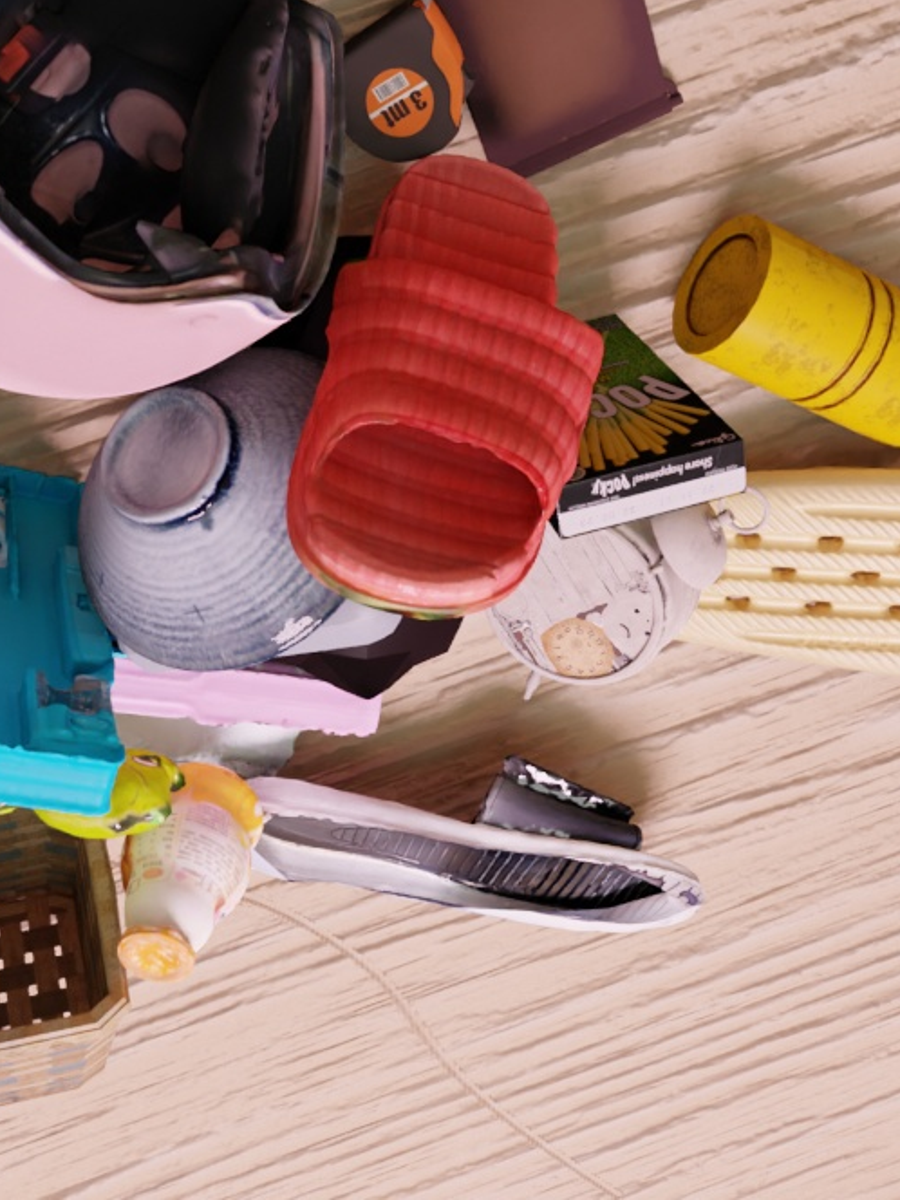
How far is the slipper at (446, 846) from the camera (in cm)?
88.4
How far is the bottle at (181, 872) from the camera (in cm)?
78.7
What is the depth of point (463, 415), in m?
0.59
